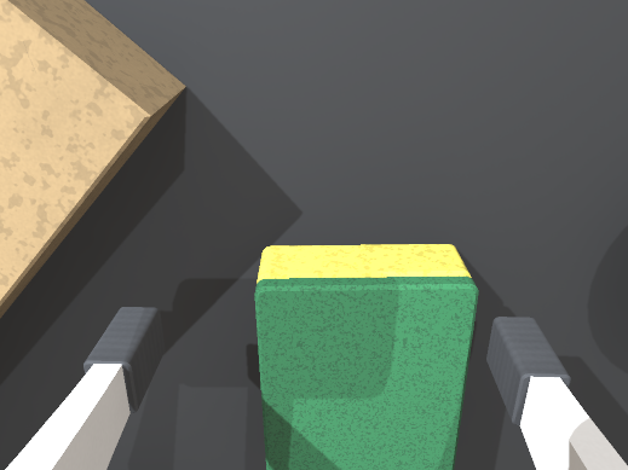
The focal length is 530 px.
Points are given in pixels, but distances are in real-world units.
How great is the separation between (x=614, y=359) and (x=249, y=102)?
151 millimetres

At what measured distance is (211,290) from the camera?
0.559 ft

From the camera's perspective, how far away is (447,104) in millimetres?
144

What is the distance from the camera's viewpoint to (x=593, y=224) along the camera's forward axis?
16.1 centimetres

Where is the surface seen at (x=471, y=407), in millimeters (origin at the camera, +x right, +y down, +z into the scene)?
(57, 63, 193)

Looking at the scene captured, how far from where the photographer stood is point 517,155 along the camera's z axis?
151 mm

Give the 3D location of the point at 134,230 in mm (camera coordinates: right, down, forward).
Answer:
(-55, -2, 161)

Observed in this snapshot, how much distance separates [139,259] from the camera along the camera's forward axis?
16.5cm

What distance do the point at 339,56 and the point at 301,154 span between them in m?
0.03

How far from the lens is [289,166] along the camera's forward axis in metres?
0.15

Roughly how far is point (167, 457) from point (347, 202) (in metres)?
0.12

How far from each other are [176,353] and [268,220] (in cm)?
6.0

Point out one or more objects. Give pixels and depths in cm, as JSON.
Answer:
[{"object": "sponge", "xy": [363, 373], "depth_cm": 15.2}]

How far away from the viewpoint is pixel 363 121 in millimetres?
146

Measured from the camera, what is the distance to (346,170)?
0.501 ft
